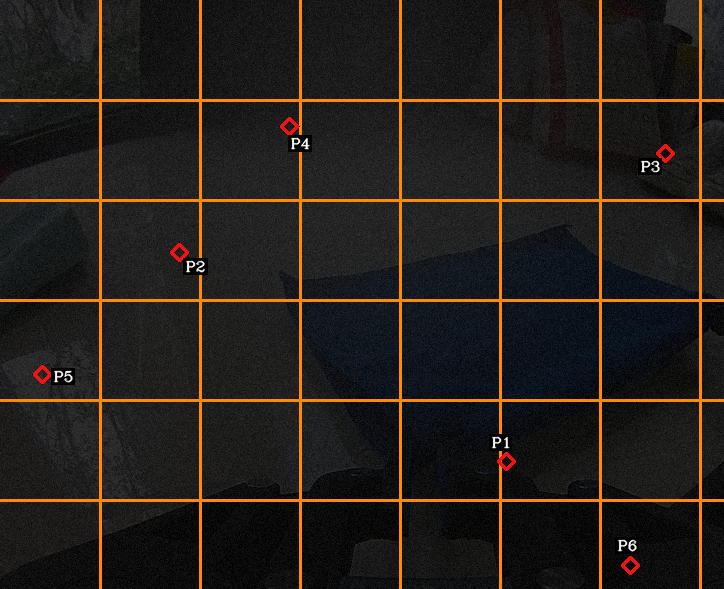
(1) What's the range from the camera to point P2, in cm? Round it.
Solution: Depth: 36 centimeters.
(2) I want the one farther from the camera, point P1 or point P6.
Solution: It would be point P1.
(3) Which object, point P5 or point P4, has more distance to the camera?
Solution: Point P4 is more distant.
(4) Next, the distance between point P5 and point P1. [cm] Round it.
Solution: Roughly 26 centimeters.
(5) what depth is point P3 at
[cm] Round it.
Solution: Looks like 67 centimeters.
